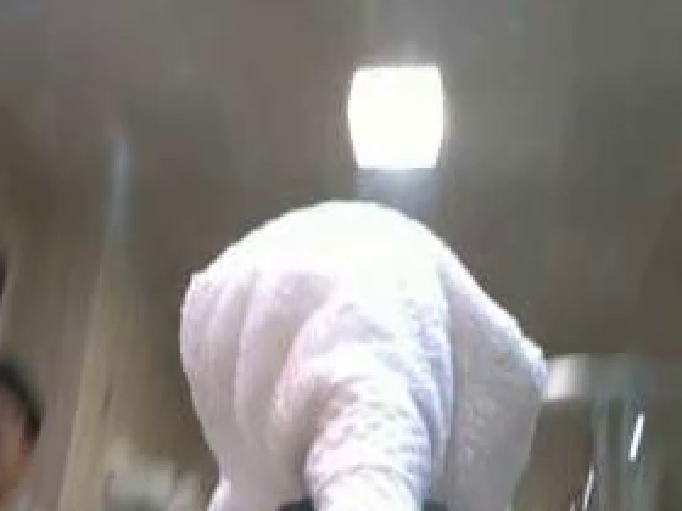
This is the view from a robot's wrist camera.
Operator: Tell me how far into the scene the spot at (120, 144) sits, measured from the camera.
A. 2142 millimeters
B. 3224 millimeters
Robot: A
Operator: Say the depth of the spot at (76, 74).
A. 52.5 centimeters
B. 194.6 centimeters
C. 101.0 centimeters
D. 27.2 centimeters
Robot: B
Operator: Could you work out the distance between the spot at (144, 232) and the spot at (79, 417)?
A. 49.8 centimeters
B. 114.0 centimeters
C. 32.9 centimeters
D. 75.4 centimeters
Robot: A
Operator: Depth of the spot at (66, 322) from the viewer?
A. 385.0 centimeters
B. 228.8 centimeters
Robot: B
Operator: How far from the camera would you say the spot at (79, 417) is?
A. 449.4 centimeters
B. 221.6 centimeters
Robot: B
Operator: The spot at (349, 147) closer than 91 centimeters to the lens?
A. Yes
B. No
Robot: B
